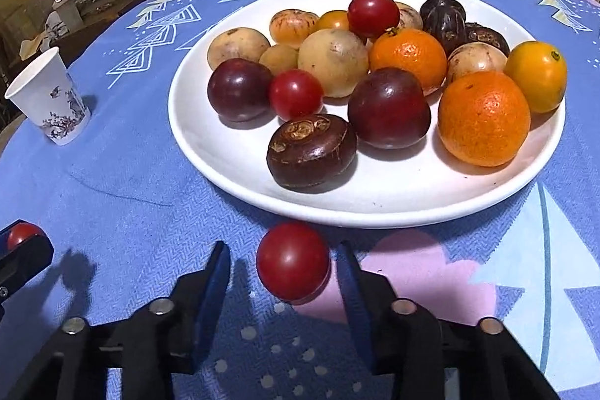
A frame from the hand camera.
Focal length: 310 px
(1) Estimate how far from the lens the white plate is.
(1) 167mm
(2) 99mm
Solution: 2
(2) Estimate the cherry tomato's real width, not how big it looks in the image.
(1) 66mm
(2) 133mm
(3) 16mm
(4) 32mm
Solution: 4
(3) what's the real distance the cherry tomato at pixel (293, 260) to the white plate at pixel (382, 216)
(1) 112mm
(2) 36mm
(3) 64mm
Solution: 2
